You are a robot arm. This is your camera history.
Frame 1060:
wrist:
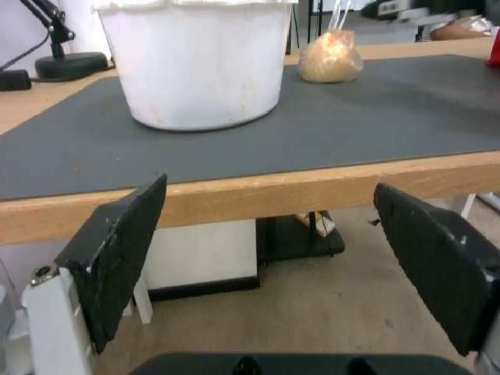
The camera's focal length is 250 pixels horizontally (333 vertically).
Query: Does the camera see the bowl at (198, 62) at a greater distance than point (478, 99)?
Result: No.
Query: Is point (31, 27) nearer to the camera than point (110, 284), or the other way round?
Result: Point (110, 284).
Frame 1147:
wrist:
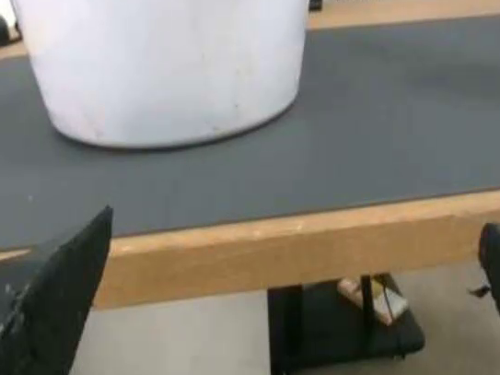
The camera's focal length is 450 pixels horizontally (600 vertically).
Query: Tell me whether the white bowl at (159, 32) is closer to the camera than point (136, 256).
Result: No.
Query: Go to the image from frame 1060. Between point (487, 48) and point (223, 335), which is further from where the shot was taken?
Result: Point (223, 335).
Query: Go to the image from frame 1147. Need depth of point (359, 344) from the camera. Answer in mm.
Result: 1227 millimetres.
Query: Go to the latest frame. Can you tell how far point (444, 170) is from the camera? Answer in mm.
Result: 268 millimetres.
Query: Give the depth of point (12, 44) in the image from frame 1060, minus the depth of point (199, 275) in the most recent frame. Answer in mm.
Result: 448 millimetres.
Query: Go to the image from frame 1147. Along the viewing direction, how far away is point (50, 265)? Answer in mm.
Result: 96 millimetres.
